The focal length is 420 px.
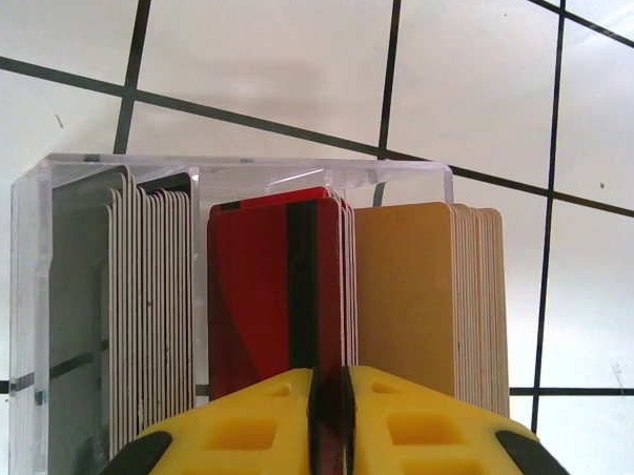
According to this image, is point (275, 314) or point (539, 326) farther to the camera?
point (539, 326)

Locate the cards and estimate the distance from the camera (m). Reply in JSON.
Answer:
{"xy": [260, 295], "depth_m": 0.097}

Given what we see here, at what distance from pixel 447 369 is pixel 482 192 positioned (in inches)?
4.89

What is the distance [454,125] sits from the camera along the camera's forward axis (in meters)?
0.191

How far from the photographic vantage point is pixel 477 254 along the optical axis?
96 mm

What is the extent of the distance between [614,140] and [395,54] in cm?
14.4

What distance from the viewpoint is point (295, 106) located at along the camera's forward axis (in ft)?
0.539

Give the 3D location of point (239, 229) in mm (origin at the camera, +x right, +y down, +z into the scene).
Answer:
(-19, -2, 100)

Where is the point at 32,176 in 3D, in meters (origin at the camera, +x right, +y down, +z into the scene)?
(-0.090, -0.019, 0.130)

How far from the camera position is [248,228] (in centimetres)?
9.9

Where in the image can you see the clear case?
(239, 174)

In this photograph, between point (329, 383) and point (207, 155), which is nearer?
point (329, 383)

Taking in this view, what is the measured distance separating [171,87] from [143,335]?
0.095 m

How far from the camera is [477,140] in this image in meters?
0.195

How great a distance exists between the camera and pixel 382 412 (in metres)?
0.069

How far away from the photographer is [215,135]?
0.501 ft

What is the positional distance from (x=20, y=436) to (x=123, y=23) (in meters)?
0.139

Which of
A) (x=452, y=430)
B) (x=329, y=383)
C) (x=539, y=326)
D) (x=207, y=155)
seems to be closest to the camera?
(x=452, y=430)

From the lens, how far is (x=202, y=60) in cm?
15.2
